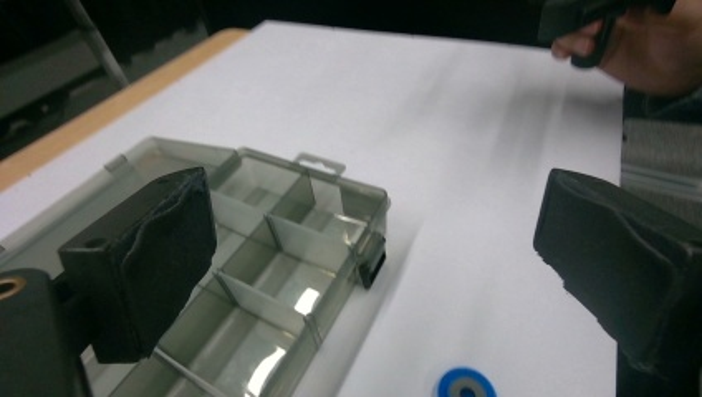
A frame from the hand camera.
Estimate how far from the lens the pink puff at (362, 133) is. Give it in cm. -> I don't see a pink puff.
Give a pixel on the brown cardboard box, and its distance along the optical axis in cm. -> This image doesn't seem to have a brown cardboard box in it.
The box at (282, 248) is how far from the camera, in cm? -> It's roughly 25.9cm from the lens.
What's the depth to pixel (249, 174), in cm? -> Roughly 29.9cm from the viewpoint.
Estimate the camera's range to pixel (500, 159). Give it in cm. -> 31.4cm or so.
